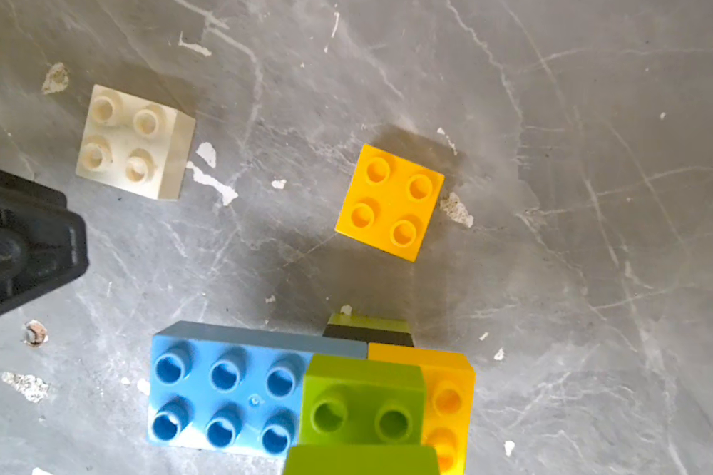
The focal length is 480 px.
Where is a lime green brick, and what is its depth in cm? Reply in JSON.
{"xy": [363, 396], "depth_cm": 12.0}
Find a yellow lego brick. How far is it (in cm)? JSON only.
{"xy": [391, 195], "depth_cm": 17.4}
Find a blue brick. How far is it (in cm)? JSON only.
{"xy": [225, 373], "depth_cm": 14.2}
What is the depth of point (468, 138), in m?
0.191
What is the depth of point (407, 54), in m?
0.189
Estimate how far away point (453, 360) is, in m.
0.149
